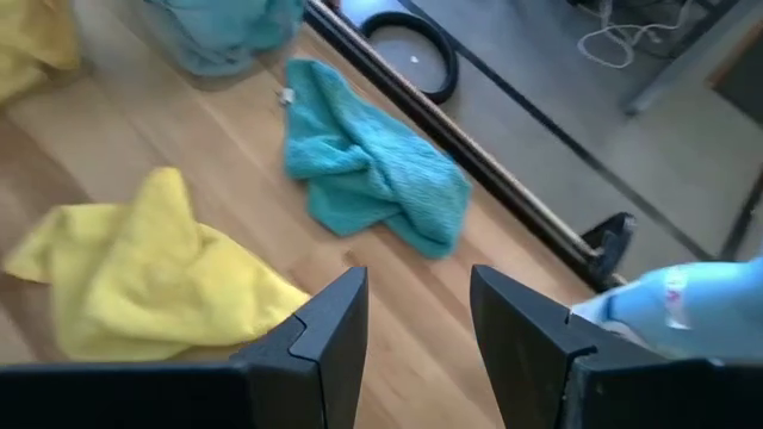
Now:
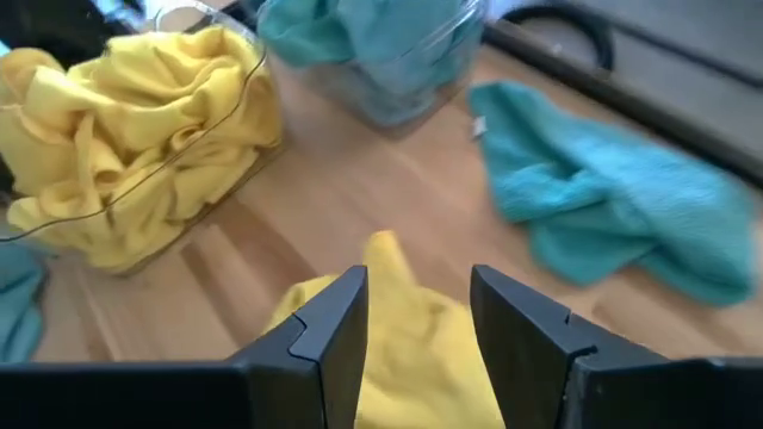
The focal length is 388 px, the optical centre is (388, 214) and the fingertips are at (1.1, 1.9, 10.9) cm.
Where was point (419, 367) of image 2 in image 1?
[174, 285]
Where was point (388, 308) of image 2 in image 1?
[157, 233]
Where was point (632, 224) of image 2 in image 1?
[382, 190]
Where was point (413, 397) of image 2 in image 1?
[164, 309]
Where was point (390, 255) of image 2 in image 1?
[173, 190]
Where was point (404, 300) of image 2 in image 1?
[177, 230]
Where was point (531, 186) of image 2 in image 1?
[314, 150]
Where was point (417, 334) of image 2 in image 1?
[183, 259]
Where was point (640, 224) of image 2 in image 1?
[388, 191]
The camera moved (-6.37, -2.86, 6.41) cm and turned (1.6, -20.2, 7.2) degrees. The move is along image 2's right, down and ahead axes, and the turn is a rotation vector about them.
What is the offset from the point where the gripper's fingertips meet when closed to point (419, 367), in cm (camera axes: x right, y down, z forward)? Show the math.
In image 1: (174, 285)
Lens distortion: small
Corrected for the turn = (174, 285) rotated by (-1.6, 20.2, -7.2) degrees = (337, 303)
Disparity in x = 337 - 419 = -82 px
Pixels from centre = 337 - 388 = -51 px
Depth = (focal length * move right - pixels from centre * move ahead) / disparity = (388 * (-6.37) - (-51) * 6.41) / (-82) = (-2471.56 - (-326.91)) / (-82) = -2144.65 / (-82) = 26.2 cm
Right of the camera = (x - centre x) * depth / focal length = (419 - 388) * 26.2 / 388 = 2.1 cm
Down from the camera = (y - centre y) * depth / focal length = (367 - 214) * 26.2 / 388 = 10.3 cm
Offset = (right, down, depth) - fingertips = (2.1, 10.3, 26.2) - (1.1, 1.9, 10.9) = (1.0, 8.4, 15.3) cm
Between the fingers? no
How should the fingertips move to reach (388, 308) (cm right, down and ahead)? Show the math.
In image 1: (157, 233)
Lens distortion: small
Corrected for the turn = (157, 233) rotated by (-1.6, 20.2, -7.2) degrees = (319, 258)
Disparity in x = 319 - 388 = -69 px
Pixels from centre = 319 - 388 = -69 px
Depth = (focal length * move right - pixels from centre * move ahead) / disparity = (388 * (-6.37) - (-69) * 6.41) / (-69) = (-2471.56 - (-442.29)) / (-69) = -2029.27 / (-69) = 29.4 cm
Right of the camera = (x - centre x) * depth / focal length = (388 - 388) * 29.4 / 388 = 0.0 cm
Down from the camera = (y - centre y) * depth / focal length = (308 - 214) * 29.4 / 388 = 7.1 cm
Offset = (right, down, depth) - fingertips = (0.0, 7.1, 29.4) - (1.1, 1.9, 10.9) = (-1.1, 5.2, 18.5) cm
Between the fingers? no
